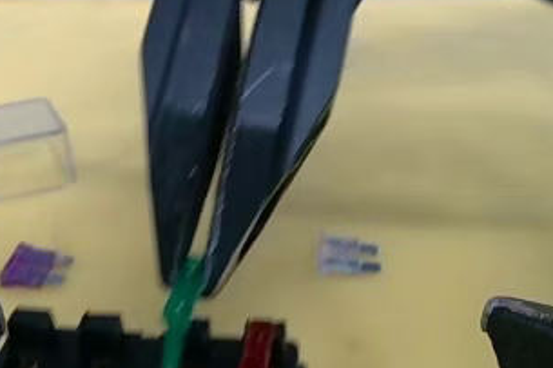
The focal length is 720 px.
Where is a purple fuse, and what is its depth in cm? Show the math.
Location: (29, 269)
Edge pixels: (4, 265), (69, 265)
Size in pixels = 69 - 4 = 65 px
Actual size ≈ 2.0 cm
Distance from the camera = focal length × actual size / size in pixels = 720 × 2.0 / 65 = 22.2 cm
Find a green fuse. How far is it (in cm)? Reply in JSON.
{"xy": [187, 287], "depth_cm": 12.3}
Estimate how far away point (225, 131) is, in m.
0.13
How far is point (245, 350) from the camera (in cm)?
13.1
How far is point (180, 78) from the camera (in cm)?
12.3
